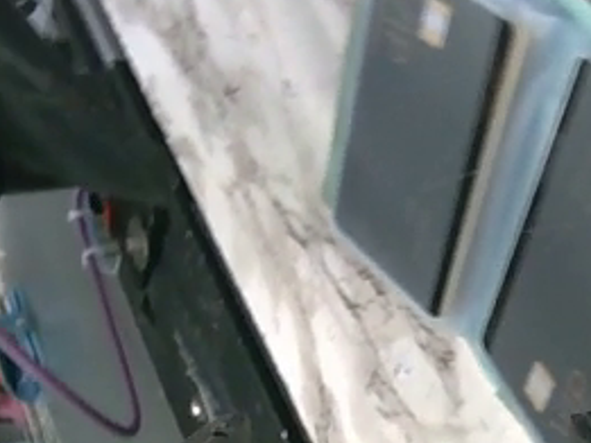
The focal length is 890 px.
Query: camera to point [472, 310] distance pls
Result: 23.6 cm
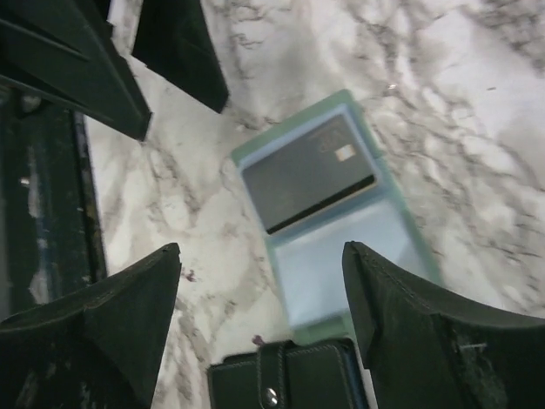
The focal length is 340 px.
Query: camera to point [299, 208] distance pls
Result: 24.0 cm
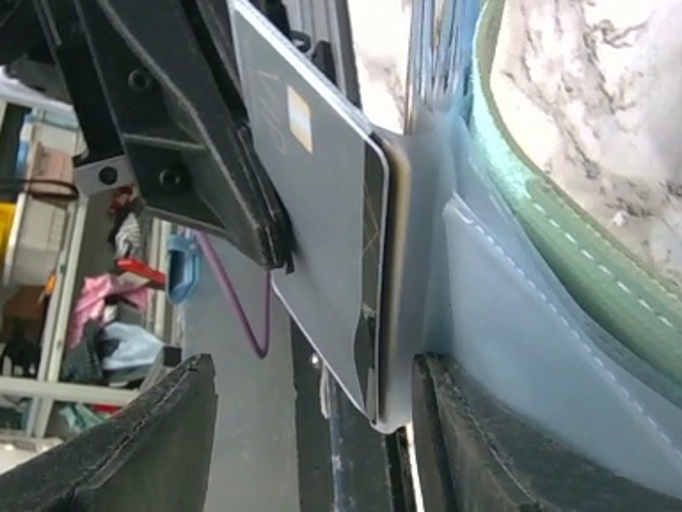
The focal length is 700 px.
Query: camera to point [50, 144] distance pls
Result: 252.9 cm
